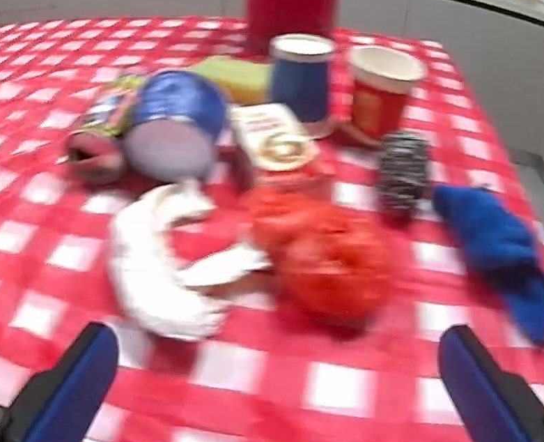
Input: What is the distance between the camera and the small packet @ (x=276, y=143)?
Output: approximately 33.1cm
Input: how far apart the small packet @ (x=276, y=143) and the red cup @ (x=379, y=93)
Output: approximately 10.4cm
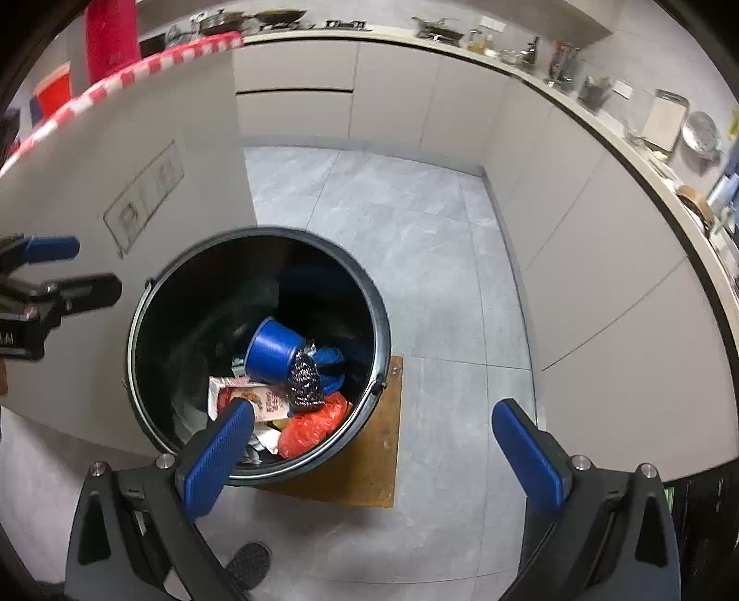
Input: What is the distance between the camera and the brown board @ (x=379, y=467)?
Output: approximately 38.5cm
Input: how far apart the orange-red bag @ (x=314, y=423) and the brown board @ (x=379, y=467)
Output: approximately 13.9cm
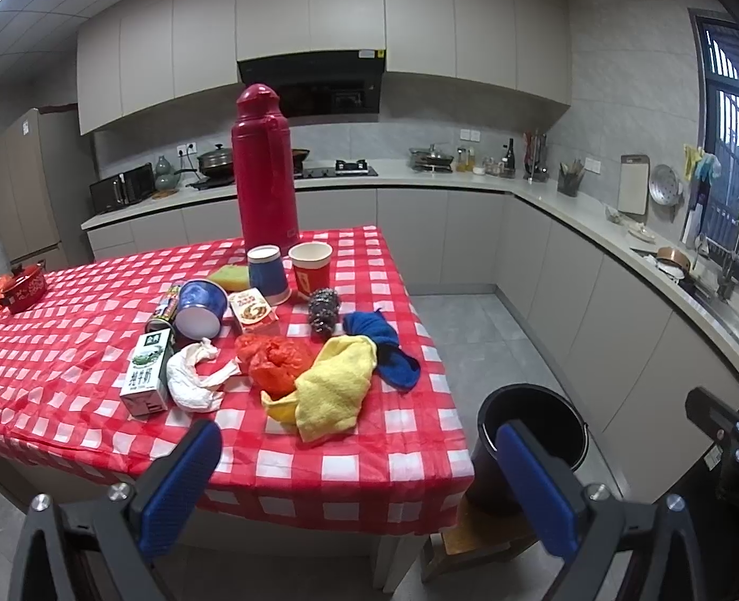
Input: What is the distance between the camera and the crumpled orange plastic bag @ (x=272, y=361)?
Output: approximately 34.5cm
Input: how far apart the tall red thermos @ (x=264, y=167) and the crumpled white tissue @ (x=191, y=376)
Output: approximately 43.2cm
